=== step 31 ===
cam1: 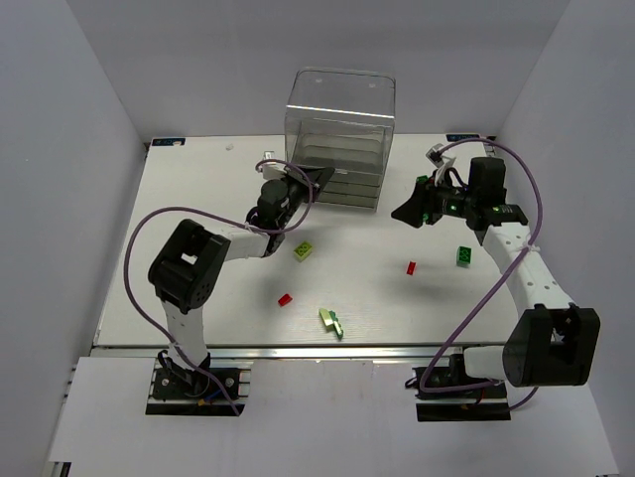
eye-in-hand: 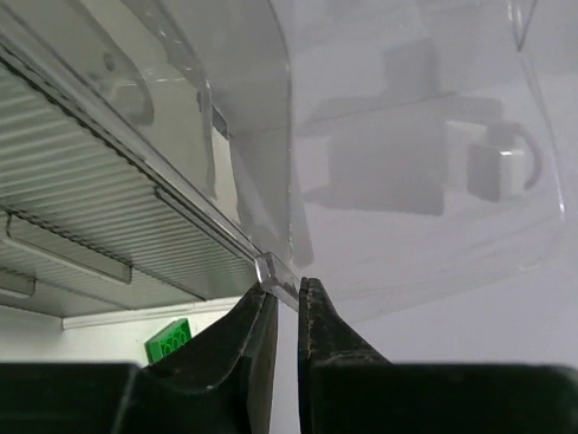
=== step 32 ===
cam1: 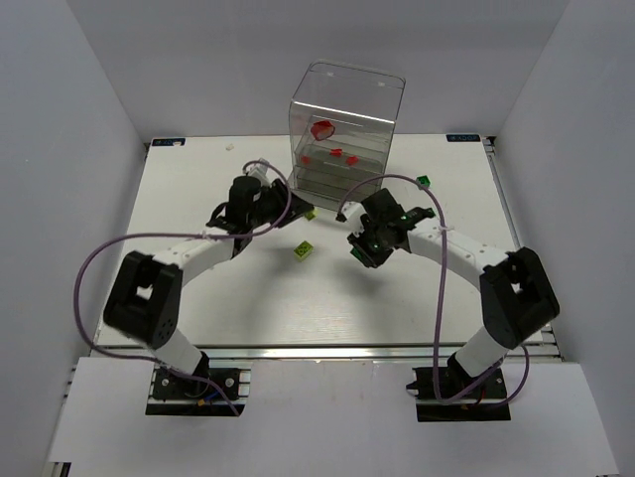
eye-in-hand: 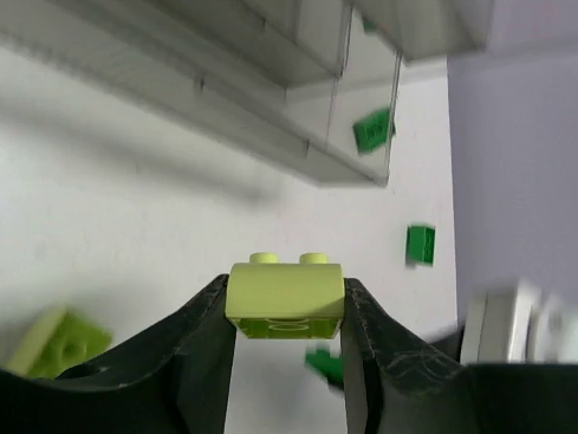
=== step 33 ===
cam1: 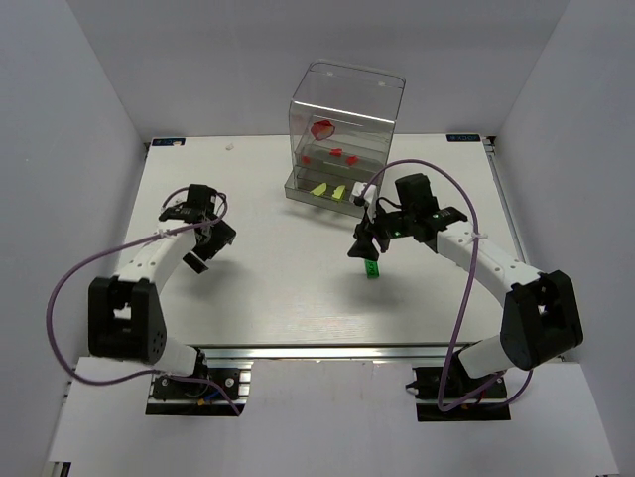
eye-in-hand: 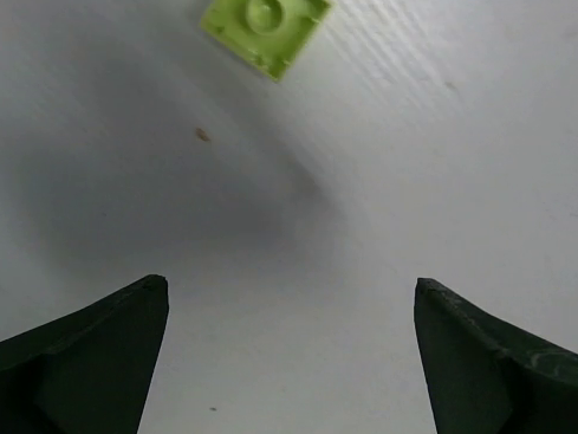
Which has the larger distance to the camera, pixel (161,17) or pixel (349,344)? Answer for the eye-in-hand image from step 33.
pixel (349,344)
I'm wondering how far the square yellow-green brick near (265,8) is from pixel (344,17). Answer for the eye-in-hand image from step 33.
3.2 cm
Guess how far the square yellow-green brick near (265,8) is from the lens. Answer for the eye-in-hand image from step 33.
16.8 cm
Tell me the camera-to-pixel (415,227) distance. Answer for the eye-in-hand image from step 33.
22.6 cm
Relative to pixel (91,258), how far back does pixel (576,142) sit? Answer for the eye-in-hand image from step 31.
45.9 cm
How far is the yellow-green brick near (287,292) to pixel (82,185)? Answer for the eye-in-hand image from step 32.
16.6 cm
